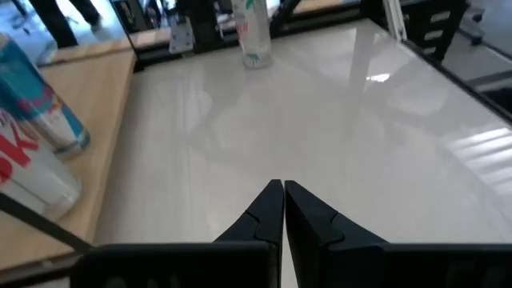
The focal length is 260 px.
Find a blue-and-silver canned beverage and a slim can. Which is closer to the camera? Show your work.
Blue-and-silver canned beverage: pixel (30, 101), depth ≈ 25.6 cm
Slim can: pixel (254, 15), depth ≈ 41.3 cm
Depths: 25.6 < 41.3
Closer to the camera: blue-and-silver canned beverage
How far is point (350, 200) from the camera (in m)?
0.294
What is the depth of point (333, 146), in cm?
34.6
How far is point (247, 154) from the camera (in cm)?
35.4
